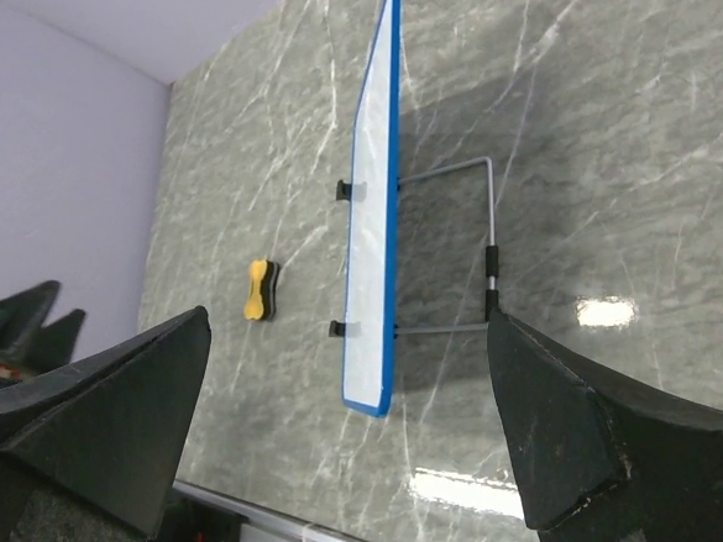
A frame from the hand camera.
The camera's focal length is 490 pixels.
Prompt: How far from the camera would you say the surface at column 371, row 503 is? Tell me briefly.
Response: The surface at column 371, row 503 is at a depth of 441 millimetres.

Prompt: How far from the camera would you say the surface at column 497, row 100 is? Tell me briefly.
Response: The surface at column 497, row 100 is at a depth of 432 millimetres.

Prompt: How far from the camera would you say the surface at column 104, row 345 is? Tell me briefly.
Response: The surface at column 104, row 345 is at a depth of 832 millimetres.

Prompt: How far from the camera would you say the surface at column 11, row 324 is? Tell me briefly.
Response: The surface at column 11, row 324 is at a depth of 424 millimetres.

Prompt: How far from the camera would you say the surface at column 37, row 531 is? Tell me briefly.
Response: The surface at column 37, row 531 is at a depth of 76 millimetres.

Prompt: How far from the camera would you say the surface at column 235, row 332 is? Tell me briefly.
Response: The surface at column 235, row 332 is at a depth of 637 millimetres.

